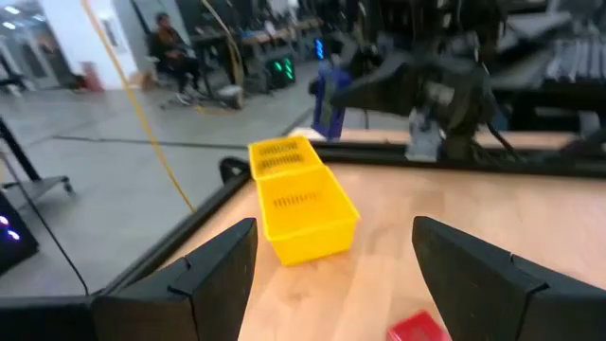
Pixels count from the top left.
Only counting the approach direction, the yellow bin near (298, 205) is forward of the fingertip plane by 35.3 centimeters.
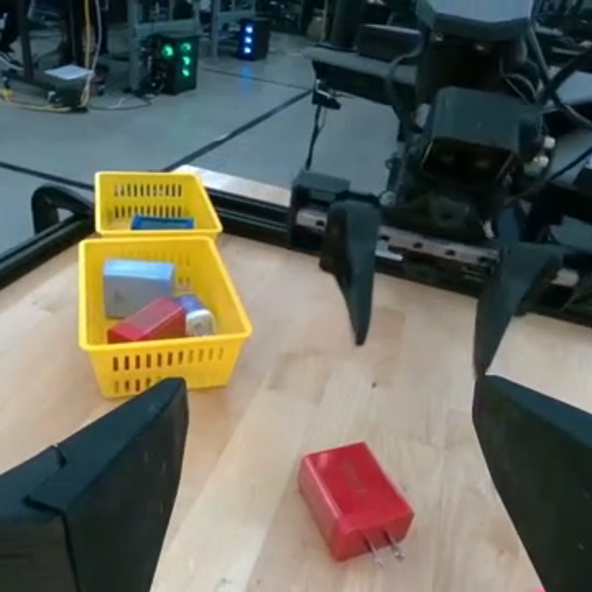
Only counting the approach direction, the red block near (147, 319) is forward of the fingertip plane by 26.1 centimeters.
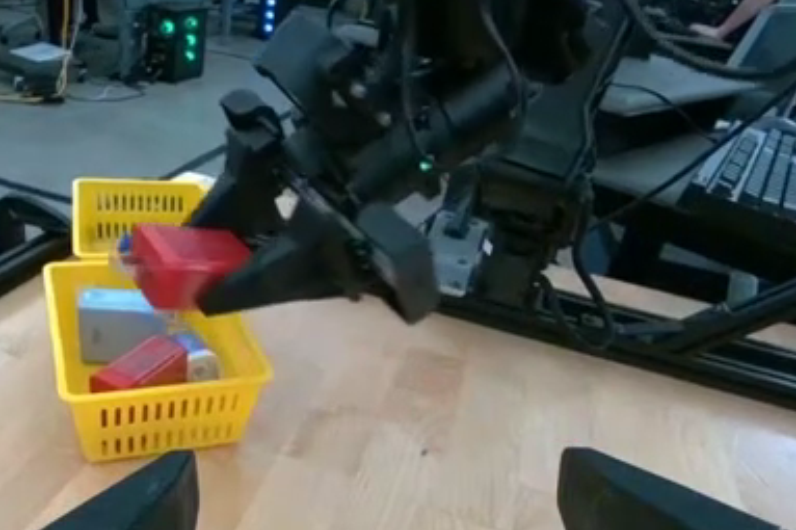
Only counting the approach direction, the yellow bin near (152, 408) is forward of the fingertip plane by 22.8 centimeters.
